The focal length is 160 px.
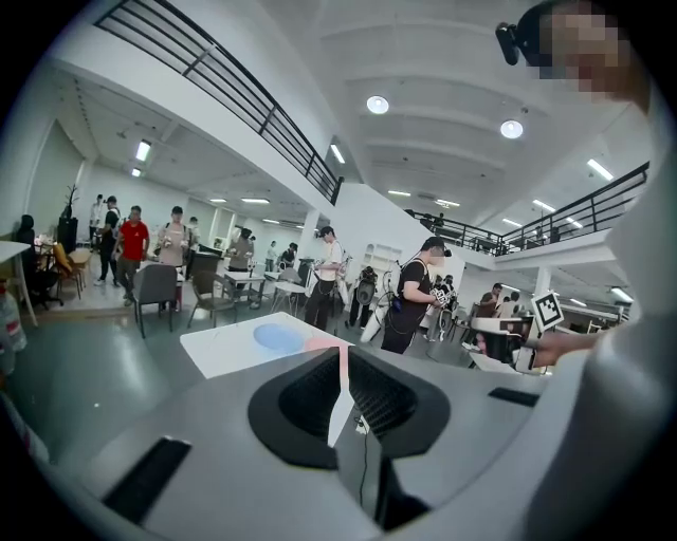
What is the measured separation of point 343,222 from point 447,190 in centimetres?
555.5

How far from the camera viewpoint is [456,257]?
3666 mm

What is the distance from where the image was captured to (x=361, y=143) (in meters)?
5.106

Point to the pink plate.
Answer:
(323, 343)

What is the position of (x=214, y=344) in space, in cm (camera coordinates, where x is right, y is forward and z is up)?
(-53.3, 53.5, -31.9)

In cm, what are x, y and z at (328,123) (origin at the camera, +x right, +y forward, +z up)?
(-35.4, 373.1, 434.4)

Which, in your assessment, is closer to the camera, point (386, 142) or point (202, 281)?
point (202, 281)

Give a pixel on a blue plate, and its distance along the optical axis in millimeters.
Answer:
[279,337], 771 millimeters

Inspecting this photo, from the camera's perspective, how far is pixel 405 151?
16.388 feet

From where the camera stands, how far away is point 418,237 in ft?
12.806

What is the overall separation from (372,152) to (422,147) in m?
2.034

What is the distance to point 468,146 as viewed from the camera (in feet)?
11.478

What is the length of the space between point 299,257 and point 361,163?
4.733 meters

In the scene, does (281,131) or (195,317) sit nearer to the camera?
(195,317)

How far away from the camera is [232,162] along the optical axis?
256.7 centimetres

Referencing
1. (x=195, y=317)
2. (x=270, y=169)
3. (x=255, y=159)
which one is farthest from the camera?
(x=270, y=169)

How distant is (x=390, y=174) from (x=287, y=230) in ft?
17.852

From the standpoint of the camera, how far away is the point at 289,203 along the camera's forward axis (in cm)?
475.4

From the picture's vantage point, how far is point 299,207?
4.864m
